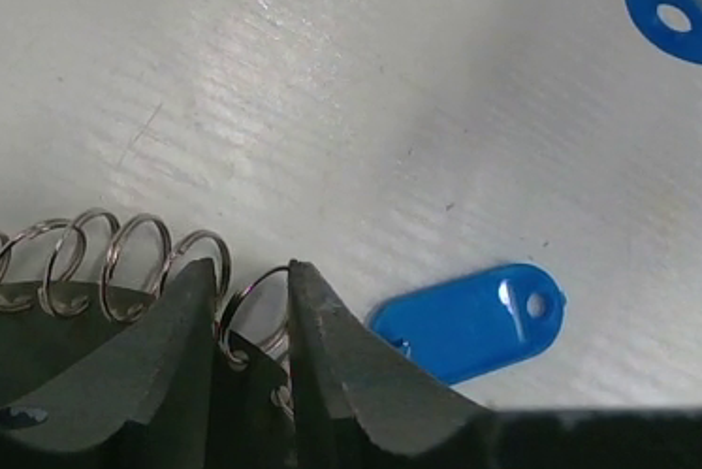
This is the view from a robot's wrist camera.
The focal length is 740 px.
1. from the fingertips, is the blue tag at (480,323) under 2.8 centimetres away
No
